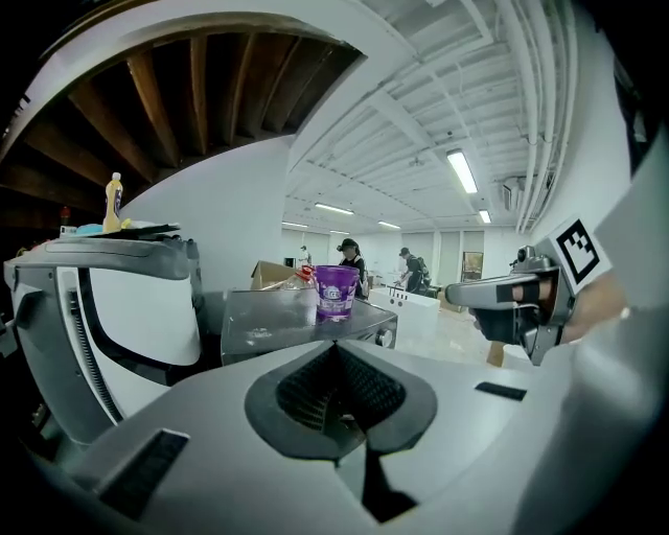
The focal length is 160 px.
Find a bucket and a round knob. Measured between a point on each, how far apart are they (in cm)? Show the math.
Bucket: at (336, 281), depth ≈ 51.7 cm
Round knob: at (384, 336), depth ≈ 49.7 cm
Difference in the image plane ≈ 25.2 cm
Depth difference = 51.7 − 49.7 = 2.0 cm
Total distance = √(difference in the image plane² + depth difference²) = √(25.2² + 2.0²) = 25.3 cm
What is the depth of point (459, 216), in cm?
382.3
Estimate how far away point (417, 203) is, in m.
3.65
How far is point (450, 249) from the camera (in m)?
4.76
